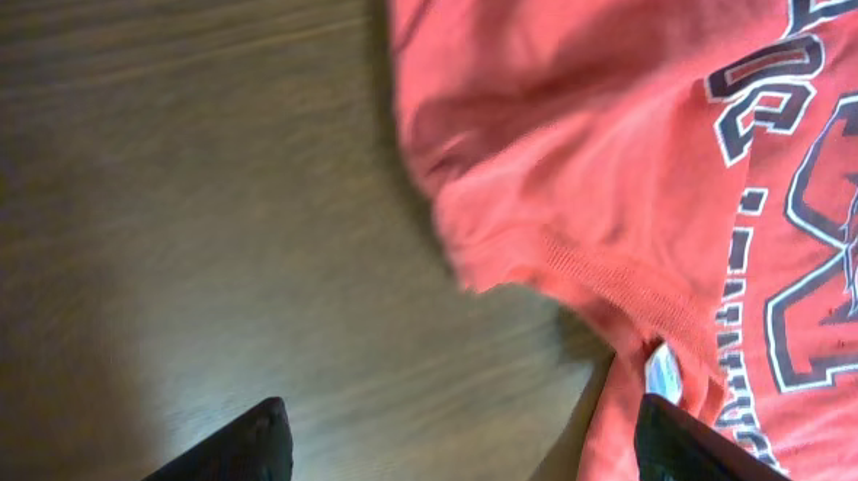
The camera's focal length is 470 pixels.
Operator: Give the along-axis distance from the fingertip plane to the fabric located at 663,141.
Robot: about 12.1 cm
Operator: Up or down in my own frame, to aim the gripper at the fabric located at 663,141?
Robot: up
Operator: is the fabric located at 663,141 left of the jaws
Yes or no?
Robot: no
